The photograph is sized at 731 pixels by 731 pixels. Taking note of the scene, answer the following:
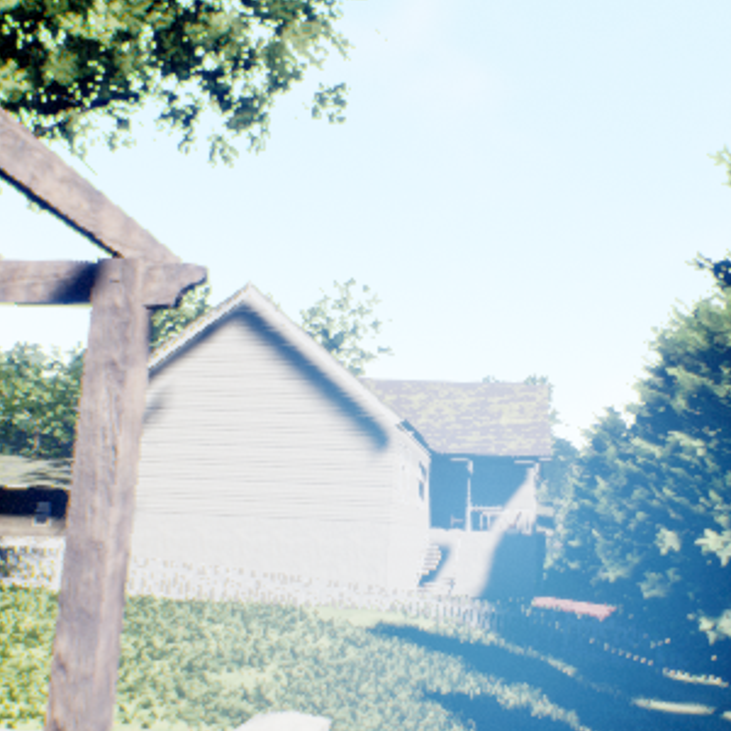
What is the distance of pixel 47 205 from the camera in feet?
8.75

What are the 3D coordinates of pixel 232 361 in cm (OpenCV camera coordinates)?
(-432, 3, 2754)

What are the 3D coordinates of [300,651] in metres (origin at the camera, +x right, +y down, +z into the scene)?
(-1.23, 5.78, 15.44)

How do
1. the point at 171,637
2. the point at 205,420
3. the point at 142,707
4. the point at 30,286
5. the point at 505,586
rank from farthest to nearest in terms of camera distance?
the point at 505,586, the point at 205,420, the point at 171,637, the point at 142,707, the point at 30,286

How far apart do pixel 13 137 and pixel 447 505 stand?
35972mm

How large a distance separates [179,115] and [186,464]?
11.5 meters

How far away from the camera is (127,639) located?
15.3m

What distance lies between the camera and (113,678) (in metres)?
2.86

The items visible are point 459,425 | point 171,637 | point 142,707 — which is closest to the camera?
point 142,707

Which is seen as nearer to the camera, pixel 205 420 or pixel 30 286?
pixel 30 286

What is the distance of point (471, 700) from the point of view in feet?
42.9

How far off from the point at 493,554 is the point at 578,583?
15.5m

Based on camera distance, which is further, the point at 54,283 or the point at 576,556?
the point at 576,556

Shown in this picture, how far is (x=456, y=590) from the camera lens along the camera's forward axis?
3386 cm

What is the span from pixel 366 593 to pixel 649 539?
8938 millimetres

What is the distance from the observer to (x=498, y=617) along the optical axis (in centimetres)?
2231

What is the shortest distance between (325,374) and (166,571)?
8.33 metres

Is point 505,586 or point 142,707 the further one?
point 505,586

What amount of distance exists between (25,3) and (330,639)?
18522 mm

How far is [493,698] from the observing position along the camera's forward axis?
1367cm

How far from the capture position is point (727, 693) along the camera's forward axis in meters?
18.0

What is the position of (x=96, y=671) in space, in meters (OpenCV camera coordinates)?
(-0.91, 1.07, 2.75)

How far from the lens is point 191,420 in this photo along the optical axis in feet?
89.7
